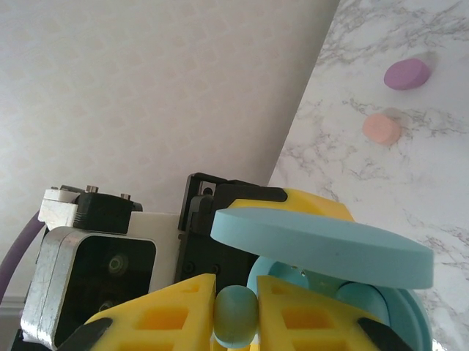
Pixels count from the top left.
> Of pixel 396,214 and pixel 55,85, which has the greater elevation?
pixel 55,85
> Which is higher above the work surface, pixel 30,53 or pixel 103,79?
pixel 30,53
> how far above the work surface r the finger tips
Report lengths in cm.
34.2 centimetres
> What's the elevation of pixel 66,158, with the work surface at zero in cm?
45.0 centimetres
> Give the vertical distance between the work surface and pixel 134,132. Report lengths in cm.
33.5 centimetres
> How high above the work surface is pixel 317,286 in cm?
31.9 centimetres
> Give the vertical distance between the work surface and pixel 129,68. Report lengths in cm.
38.0 centimetres
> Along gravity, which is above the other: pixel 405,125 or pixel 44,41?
pixel 44,41
